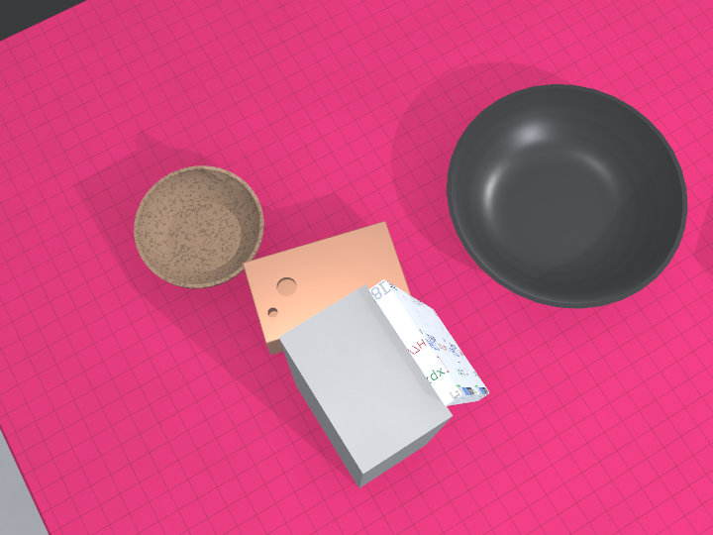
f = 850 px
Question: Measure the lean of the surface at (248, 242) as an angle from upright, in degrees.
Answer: 47°

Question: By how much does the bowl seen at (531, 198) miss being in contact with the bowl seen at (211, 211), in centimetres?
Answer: 11 cm

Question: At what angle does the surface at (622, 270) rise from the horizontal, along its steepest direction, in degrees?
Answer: 43°

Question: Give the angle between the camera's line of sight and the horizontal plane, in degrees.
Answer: 73°

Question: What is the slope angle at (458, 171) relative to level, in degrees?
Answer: 61°

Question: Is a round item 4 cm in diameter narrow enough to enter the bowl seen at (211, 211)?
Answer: yep

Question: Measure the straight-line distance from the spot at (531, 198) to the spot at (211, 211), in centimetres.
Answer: 21 cm

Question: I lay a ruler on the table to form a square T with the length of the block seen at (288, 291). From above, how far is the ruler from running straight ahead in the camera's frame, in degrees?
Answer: 18°

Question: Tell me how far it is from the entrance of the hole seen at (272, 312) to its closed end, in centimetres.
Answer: 1 cm

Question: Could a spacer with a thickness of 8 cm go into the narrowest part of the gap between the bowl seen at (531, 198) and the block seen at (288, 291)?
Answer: nope

